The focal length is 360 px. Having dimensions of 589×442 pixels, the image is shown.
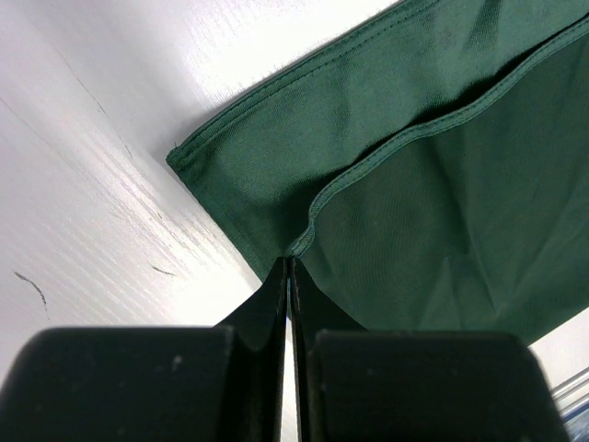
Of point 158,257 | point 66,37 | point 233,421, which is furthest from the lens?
point 158,257

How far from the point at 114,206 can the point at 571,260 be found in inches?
11.72

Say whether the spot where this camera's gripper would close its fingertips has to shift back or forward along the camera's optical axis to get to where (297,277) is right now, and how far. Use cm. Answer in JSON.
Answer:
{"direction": "back", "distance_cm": 3.0}

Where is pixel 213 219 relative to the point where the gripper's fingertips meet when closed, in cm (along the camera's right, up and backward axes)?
(-3.4, 2.0, -1.7)

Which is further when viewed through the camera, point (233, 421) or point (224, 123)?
point (224, 123)

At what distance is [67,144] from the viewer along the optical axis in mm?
135

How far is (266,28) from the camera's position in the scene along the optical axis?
13.6 centimetres

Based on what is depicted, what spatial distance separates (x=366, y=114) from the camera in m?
0.164

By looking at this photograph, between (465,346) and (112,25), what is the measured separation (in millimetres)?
143

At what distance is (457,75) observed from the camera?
0.549 ft

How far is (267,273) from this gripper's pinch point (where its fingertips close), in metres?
0.040

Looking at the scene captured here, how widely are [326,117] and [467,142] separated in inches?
3.16

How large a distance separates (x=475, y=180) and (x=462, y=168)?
0.043 feet

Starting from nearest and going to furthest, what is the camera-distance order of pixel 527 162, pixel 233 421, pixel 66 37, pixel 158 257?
pixel 233 421
pixel 66 37
pixel 158 257
pixel 527 162

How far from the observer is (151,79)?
13.3 cm

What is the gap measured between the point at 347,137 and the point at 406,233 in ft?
0.227

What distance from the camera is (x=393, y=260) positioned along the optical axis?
209 millimetres

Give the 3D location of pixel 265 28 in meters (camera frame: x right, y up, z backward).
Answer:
(-0.011, 0.074, -0.136)

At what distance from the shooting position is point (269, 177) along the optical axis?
0.166 metres

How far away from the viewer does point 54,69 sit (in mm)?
124

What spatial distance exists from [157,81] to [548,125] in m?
0.200

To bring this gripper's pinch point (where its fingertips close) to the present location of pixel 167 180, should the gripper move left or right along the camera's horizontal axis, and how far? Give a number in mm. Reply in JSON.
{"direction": "left", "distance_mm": 51}

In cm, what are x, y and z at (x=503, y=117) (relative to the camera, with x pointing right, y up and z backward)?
(10.8, 5.5, -18.6)

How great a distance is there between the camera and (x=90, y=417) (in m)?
0.029

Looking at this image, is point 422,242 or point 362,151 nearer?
point 362,151

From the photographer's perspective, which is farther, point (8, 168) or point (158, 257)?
point (158, 257)

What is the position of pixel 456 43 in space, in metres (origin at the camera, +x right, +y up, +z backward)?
(0.072, 0.080, -0.160)
